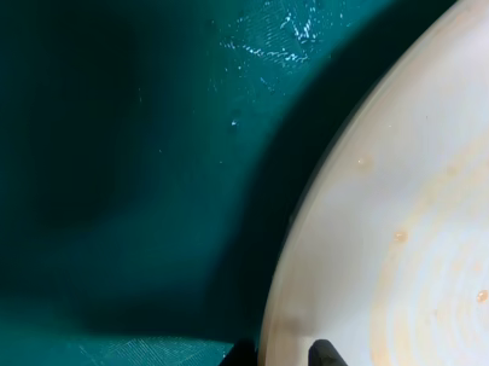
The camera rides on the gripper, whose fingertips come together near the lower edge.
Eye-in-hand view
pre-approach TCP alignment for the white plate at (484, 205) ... Right by 2.2in, then up by 1.1in
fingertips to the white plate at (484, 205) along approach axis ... 1.1in
